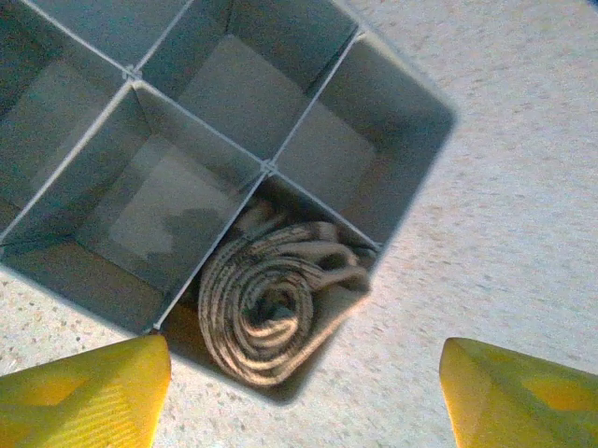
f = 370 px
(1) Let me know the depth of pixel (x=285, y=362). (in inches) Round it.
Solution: ~5 inches
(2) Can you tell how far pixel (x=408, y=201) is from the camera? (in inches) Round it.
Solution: ~6 inches
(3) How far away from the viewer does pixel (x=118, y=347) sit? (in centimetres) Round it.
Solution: ~8 centimetres
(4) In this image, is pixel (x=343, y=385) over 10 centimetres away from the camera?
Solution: yes
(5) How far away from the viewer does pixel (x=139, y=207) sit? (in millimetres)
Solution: ~202 millimetres
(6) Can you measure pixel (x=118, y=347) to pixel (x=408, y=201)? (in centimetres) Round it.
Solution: ~13 centimetres
